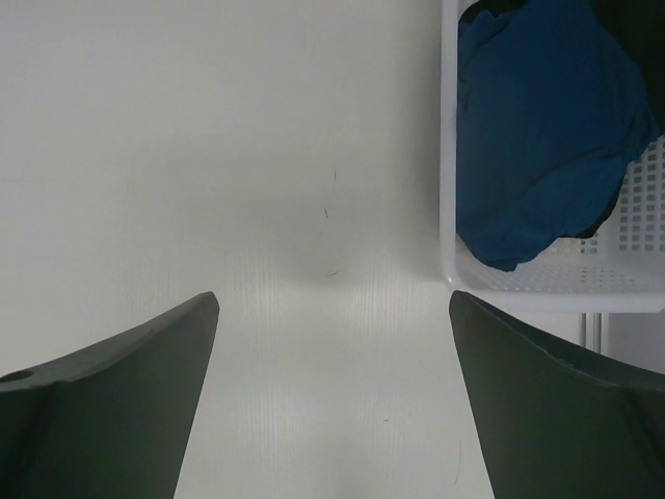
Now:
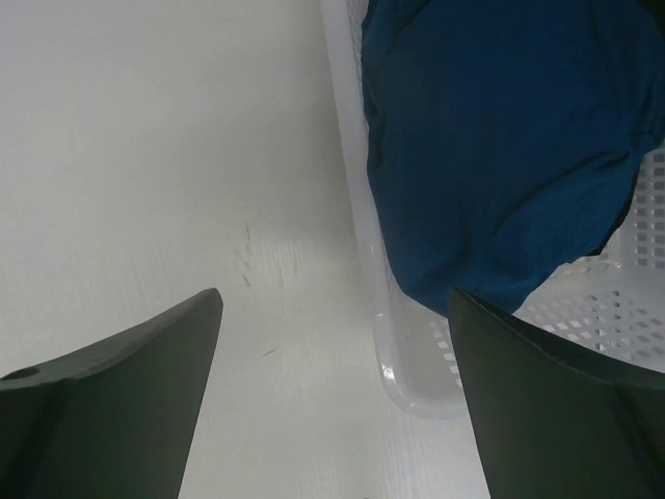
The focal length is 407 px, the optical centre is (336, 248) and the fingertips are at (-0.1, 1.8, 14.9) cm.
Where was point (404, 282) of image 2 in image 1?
[459, 212]
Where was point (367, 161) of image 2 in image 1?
[456, 110]
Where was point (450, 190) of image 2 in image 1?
[497, 157]
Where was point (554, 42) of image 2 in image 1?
[576, 70]
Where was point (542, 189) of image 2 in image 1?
[559, 168]
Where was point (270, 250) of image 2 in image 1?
[349, 192]
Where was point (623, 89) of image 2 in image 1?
[618, 110]
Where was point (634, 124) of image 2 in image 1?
[623, 137]
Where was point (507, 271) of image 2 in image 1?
[530, 224]
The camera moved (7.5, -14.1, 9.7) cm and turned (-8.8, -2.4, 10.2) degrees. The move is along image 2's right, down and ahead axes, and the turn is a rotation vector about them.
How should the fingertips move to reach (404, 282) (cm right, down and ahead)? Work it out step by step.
Match in image 1: (459, 212)
Lens distortion: small
Without the rotation = (459, 212) rotated by (8.8, 2.4, -10.2) degrees = (467, 123)
Disparity in y = 123 − 282 = -159 px
Pixels from centre = 123 − 248 = -125 px
Depth = (focal length × move down − pixels from centre × move ahead) / disparity = (407 × (-14.1) − (-125) × 9.7) / (-159) = (-5738.7 − (-1212.5)) / (-159) = -4526.2 / (-159) = 28.5 cm
Right of the camera = (x − centre x) × depth / focal length = (404 − 336) × 28.5 / 407 = 4.8 cm
Down from the camera = (y − centre y) × depth / focal length = (282 − 248) × 28.5 / 407 = 2.4 cm
From the fingertips = (right, down, depth) − fingertips = (4.8, 2.4, 28.5) − (-0.1, 1.8, 14.9) = (4.9, 0.6, 13.6) cm
Would the fingertips close on that exact spot? no
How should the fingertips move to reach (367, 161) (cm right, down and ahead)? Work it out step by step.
Match in image 1: (456, 110)
Lens distortion: small
Without the rotation = (456, 110) rotated by (8.8, 2.4, -10.2) degrees = (450, 11)
Disparity in y = 11 − 161 = -150 px
Pixels from centre = 11 − 248 = -237 px
Depth = (focal length × move down − pixels from centre × move ahead) / disparity = (407 × (-14.1) − (-237) × 9.7) / (-150) = (-5738.7 − (-2298.9)) / (-150) = -3439.8 / (-150) = 22.9 cm
Right of the camera = (x − centre x) × depth / focal length = (367 − 336) × 22.9 / 407 = 1.7 cm
Down from the camera = (y − centre y) × depth / focal length = (161 − 248) × 22.9 / 407 = -4.9 cm
From the fingertips = (right, down, depth) − fingertips = (1.7, -4.9, 22.9) − (-0.1, 1.8, 14.9) = (1.8, -6.7, 8.0) cm
Would the fingertips close on that exact spot? no
